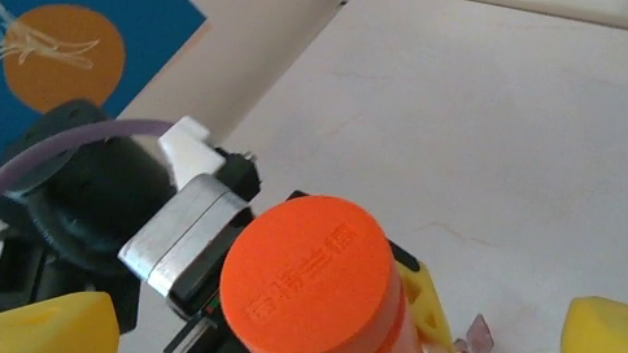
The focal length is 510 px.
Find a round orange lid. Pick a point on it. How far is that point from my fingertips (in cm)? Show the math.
Where the fingertips would meet: pixel (339, 318), depth ≈ 9.4 cm
Round orange lid: pixel (310, 284), depth ≈ 13.4 cm
Ahead = object depth − fingertip depth = 13.4 − 9.4 = 4.0 cm
Right of the fingertips ≈ -0.7 cm
Down from the fingertips ≈ 0.5 cm
Straight-line distance = √(ahead² + right² + down²) = √(4.0² + (-0.7)² + 0.5²) = 4.1 cm
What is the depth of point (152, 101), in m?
0.80
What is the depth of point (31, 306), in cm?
8.4
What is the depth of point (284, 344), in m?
0.12
